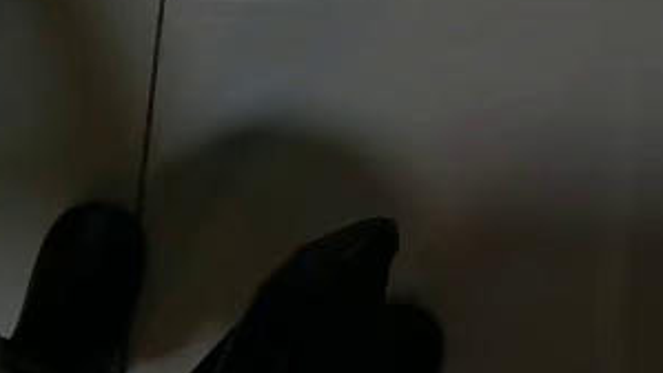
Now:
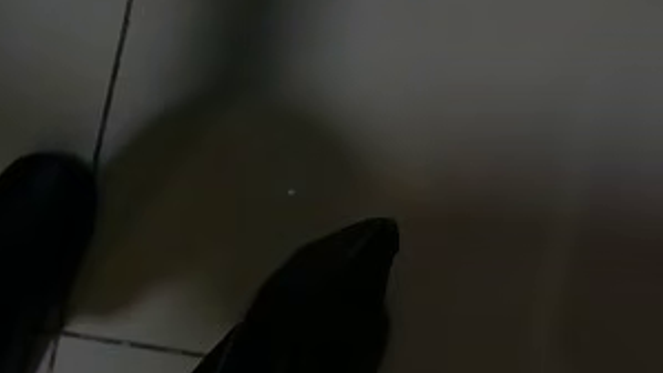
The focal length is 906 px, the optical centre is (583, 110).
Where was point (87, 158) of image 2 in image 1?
[131, 206]
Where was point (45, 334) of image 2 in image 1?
out of view
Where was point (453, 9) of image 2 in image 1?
[470, 19]
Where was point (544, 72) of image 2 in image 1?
[567, 71]
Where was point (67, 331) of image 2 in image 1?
out of view
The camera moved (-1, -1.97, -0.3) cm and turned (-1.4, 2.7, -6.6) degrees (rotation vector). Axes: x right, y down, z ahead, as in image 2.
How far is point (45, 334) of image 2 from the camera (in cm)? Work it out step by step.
In image 1: out of view, so can't triangulate
Depth ≈ 60.7 cm
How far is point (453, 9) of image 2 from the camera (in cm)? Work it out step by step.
In image 1: (470, 19)
Lens distortion: small
With the camera's turn undone = (470, 19) rotated by (1.4, -2.7, 6.6) degrees = (439, -19)
Disparity in y = -19 - 9 = -28 px
Pixels from centre = -19 - 110 = -129 px
Depth = (focal length · move down - pixels from centre · move ahead) / disparity = (906 · (-1.97) - (-129) · (-0.3)) / (-28) = (-1784.82 - 38.7) / (-28) = -1823.52 / (-28) = 65.1 cm
